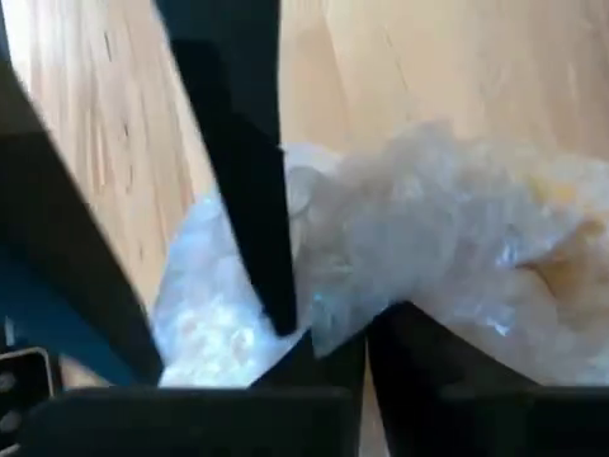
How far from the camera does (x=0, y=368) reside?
0.193 meters

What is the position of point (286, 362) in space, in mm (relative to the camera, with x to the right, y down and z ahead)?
(-3, 20, 63)

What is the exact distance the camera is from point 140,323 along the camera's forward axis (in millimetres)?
79

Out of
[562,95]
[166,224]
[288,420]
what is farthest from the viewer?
[166,224]

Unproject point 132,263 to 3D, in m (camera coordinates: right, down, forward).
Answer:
(-0.088, 0.018, 0.218)

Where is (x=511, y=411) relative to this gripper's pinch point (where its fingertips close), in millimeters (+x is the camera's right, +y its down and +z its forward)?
(2, -1, -70)

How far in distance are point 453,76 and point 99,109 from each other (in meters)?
0.187

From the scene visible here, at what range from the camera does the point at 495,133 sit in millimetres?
179

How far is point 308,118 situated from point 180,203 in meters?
0.078

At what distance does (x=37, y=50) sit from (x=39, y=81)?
0.019 meters

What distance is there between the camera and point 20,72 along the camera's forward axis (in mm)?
248

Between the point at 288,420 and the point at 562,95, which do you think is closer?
the point at 288,420

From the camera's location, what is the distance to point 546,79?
175 millimetres

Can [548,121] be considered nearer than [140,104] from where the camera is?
Yes

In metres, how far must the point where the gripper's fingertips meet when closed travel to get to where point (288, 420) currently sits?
0.076

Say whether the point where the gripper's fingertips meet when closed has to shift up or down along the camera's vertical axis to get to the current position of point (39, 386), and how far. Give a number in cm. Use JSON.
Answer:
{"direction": "down", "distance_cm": 5.7}

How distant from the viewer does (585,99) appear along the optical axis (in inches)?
6.69

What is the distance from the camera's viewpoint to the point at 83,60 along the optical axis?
238 millimetres

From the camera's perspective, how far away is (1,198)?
6.0 cm

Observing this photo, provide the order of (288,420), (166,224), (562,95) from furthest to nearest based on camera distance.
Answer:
(166,224)
(562,95)
(288,420)

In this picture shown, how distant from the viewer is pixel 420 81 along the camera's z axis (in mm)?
189

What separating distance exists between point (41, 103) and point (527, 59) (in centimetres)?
25.7

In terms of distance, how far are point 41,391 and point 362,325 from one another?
0.196 metres

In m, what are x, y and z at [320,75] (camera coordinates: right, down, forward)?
(0.008, -0.075, 0.202)

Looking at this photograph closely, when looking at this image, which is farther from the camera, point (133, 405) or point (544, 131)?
point (544, 131)

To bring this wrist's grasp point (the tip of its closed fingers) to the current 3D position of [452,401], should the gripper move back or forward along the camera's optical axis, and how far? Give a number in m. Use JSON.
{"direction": "back", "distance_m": 0.057}

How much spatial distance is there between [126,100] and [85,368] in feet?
0.643
